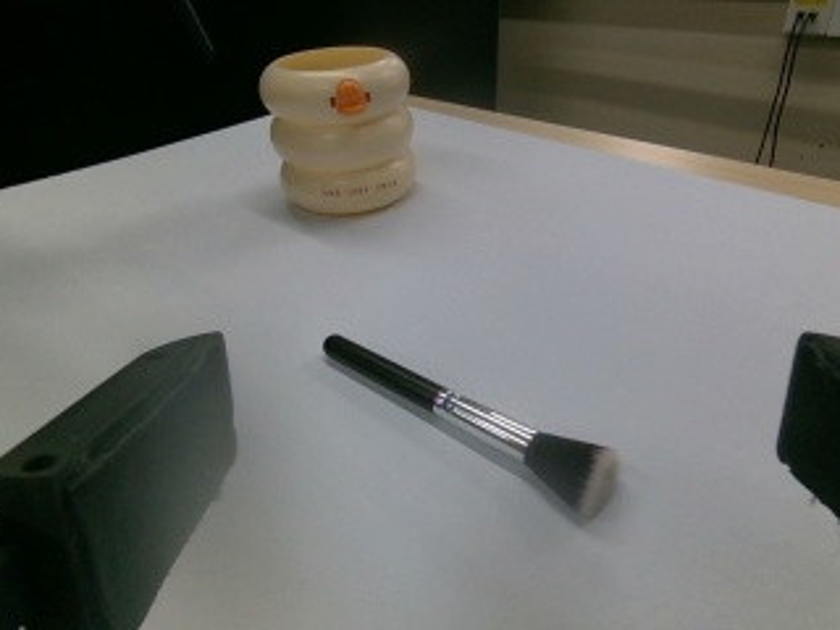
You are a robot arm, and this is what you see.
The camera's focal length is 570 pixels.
Operator: To pick up the cream ribbed cup, how wide is it across? In centimeters, please. Format: JSON
Robot: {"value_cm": 10.0}
Operator: Guess how far the cream ribbed cup is from the lens. In centimeters, please. Format: JSON
Robot: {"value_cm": 37.0}
Operator: How much is the distance from the black makeup brush at x=476, y=423 to the cream ribbed cup at x=339, y=129? In centimeters, please. Format: JSON
Robot: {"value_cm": 23.4}
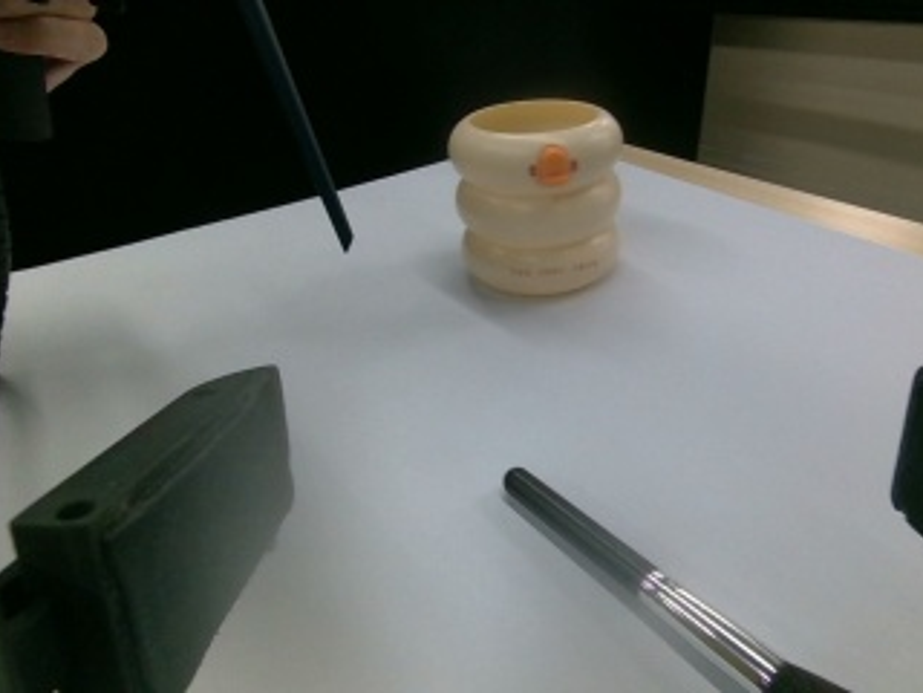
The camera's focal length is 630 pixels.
Operator: To pick up the holder, how wide is it across? In centimeters, please. Format: JSON
Robot: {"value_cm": 9.6}
Operator: Guess how far the handle is from the lens. In centimeters, please. Format: JSON
Robot: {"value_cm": 20.2}
Operator: How much is the distance from the holder at x=537, y=197 to the handle at x=644, y=587? In centimeters, please. Format: JSON
Robot: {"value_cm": 21.8}
